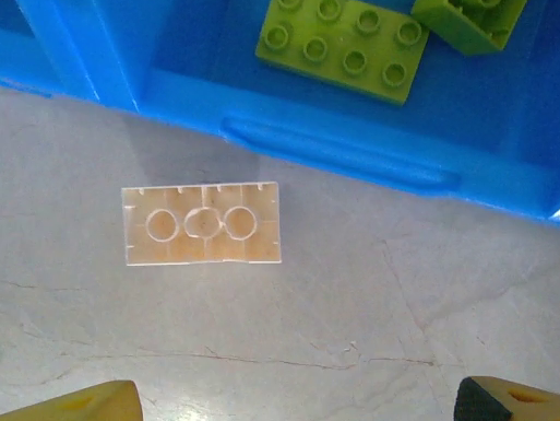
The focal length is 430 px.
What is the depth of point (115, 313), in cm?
20.1
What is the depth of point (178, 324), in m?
0.199
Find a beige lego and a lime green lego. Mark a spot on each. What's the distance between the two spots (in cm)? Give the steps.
Beige lego: pixel (193, 223), depth ≈ 17.2 cm
Lime green lego: pixel (338, 39), depth ≈ 16.6 cm
Difference in the image plane ≈ 9.2 cm
Depth difference = 17.2 - 16.6 = 0.6 cm
Distance = √(difference in the image plane² + depth difference²) = √(9.2² + 0.6²) = 9.2 cm
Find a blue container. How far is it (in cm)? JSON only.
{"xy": [531, 130], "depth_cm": 16.5}
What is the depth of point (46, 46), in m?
0.118
